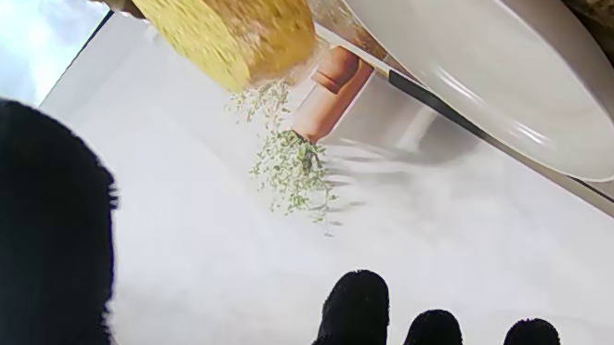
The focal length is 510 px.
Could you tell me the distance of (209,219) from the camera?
918 millimetres

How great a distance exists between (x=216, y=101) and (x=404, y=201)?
44.6cm

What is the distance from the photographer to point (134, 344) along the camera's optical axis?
2.930 feet

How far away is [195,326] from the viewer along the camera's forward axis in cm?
84.2

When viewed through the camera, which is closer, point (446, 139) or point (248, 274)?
point (446, 139)

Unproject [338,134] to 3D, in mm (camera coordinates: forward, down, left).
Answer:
(848, -61, -56)

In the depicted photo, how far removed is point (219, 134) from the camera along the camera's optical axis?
98.1 cm

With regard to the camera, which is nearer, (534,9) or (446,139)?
(534,9)

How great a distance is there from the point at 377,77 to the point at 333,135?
11.8 centimetres

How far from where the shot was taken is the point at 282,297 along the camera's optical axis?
783 mm

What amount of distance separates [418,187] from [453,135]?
0.304 ft

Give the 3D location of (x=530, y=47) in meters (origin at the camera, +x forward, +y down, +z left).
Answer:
(0.301, -0.076, -0.136)

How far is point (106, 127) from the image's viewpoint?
1156 mm

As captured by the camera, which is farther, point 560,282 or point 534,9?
point 560,282

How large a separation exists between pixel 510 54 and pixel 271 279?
1.856 ft

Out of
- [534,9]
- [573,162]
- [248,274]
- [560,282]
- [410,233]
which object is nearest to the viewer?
[534,9]

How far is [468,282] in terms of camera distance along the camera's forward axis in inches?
25.37

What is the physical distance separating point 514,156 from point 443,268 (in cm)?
18.3

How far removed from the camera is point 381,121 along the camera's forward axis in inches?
32.02

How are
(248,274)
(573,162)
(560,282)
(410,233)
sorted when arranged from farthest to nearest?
(248,274)
(410,233)
(560,282)
(573,162)

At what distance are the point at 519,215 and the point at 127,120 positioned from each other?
32.06 inches

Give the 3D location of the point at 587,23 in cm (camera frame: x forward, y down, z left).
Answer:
(25.9, -8.0, -14.8)

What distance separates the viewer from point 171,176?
3.298ft
